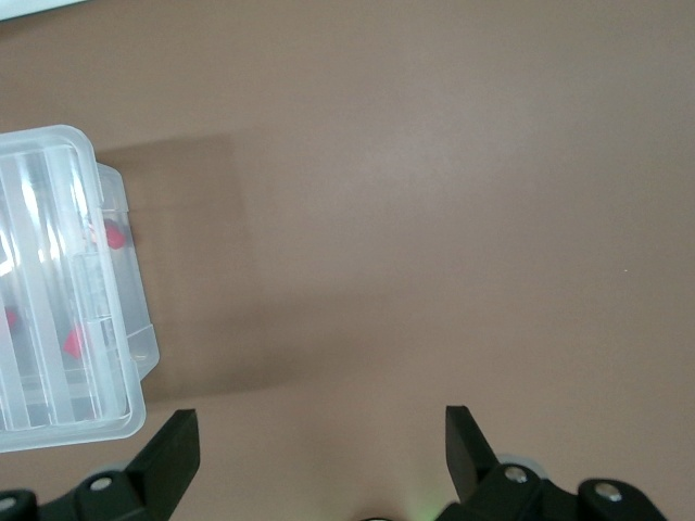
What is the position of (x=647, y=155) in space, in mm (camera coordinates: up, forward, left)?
(162, 632, -452)

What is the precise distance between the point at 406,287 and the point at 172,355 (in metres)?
0.41

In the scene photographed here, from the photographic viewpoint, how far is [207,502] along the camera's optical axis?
2.420ft

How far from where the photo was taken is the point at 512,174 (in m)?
0.65

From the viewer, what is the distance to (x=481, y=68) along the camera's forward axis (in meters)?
0.63

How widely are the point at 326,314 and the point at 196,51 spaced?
0.46 m

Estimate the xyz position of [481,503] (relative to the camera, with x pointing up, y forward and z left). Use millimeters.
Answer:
(-55, 94, -30)

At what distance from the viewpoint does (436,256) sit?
0.67 metres

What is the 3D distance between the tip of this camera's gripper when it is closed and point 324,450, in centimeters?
61.2

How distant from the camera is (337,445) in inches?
28.07

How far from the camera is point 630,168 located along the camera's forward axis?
25.04 inches

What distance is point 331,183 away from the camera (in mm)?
661

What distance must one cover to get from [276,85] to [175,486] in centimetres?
62.2

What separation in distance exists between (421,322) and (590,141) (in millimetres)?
379

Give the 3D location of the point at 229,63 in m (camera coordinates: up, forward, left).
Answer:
(0.308, 0.646, 0.187)

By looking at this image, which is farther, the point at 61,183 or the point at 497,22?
the point at 497,22

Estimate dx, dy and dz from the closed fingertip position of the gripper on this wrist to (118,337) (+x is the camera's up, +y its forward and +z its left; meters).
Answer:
(-0.036, 0.370, 0.285)

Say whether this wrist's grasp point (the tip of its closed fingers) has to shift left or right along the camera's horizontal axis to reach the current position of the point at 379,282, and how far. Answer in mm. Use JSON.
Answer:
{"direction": "right", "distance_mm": 58}

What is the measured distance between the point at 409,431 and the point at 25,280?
2.030 feet

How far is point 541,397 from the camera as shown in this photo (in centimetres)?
68.6

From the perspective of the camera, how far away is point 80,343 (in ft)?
1.86

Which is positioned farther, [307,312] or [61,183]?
[307,312]

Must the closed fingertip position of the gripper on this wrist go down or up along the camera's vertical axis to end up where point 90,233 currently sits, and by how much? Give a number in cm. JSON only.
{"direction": "up", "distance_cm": 9.5}

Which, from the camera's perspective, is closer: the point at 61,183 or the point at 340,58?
the point at 61,183

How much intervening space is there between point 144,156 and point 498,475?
27.86 inches
